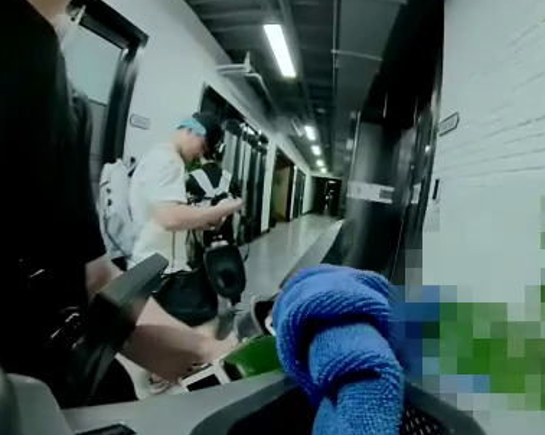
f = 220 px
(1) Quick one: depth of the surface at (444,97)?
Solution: 121.3cm
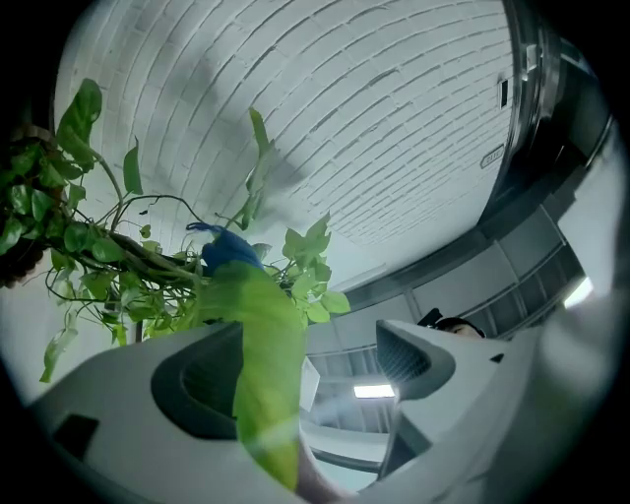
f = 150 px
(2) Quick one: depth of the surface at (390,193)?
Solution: 73.5cm
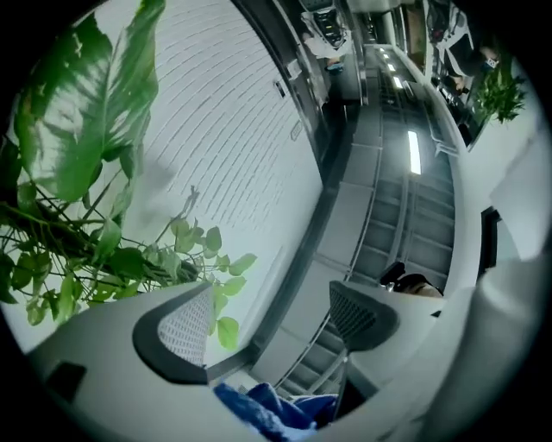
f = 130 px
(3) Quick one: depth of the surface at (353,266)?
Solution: 160.6cm
